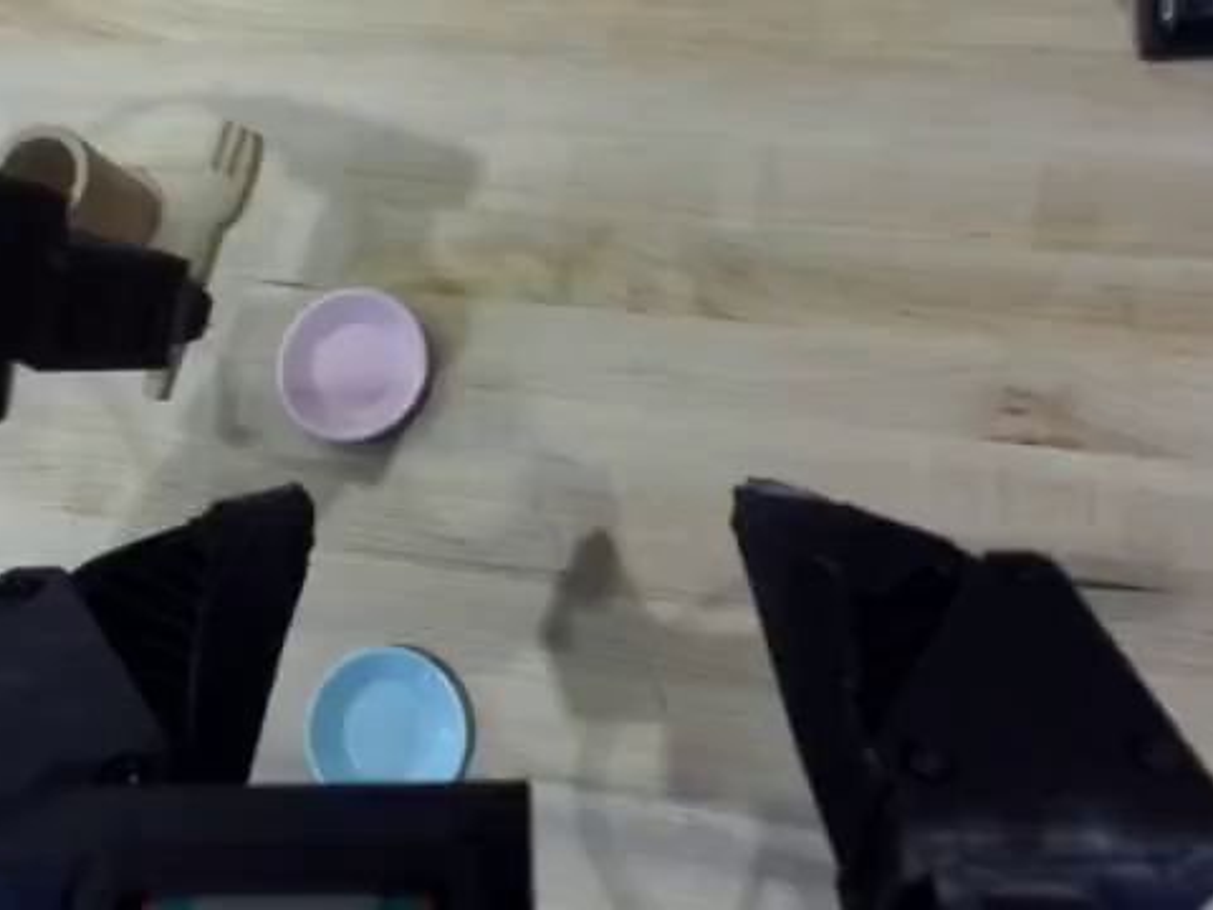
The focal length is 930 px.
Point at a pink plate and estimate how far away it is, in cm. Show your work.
Position in the image: (350, 370)
Opposite edges: (353, 289), (353, 441)
Apparent size = 441 - 289 = 152 px
Actual size: about 7.8 cm
Depth = focal length * actual size / apparent size = 930 * 7.8 / 152 = 47.7 cm
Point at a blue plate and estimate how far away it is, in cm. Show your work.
Position in the image: (390, 729)
Opposite edges: (309, 715), (466, 715)
Apparent size = 466 - 309 = 157 px
Actual size: about 7.6 cm
Depth = focal length * actual size / apparent size = 930 * 7.6 / 157 = 45.0 cm
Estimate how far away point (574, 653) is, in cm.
43.5
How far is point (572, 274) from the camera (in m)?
0.465
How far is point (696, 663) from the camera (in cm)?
42.5
